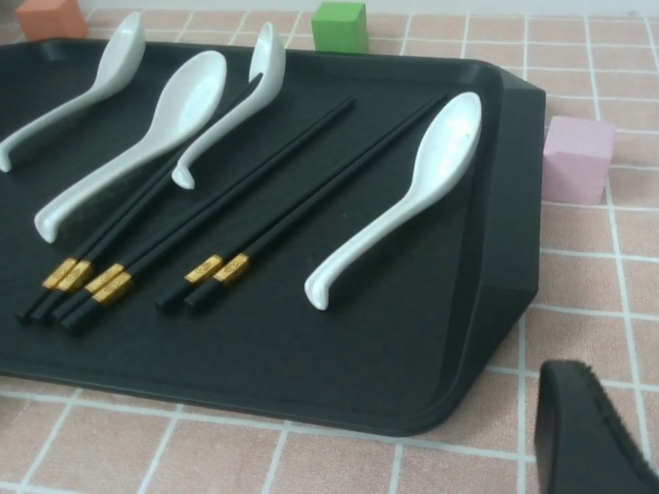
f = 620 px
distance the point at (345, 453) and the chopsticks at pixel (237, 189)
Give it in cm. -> about 19.8 cm
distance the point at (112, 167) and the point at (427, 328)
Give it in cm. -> about 24.1 cm
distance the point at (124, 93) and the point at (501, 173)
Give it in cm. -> about 33.6 cm
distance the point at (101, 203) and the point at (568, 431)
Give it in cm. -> about 38.7 cm
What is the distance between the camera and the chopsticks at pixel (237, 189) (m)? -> about 0.413 m
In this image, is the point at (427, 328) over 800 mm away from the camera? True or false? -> false
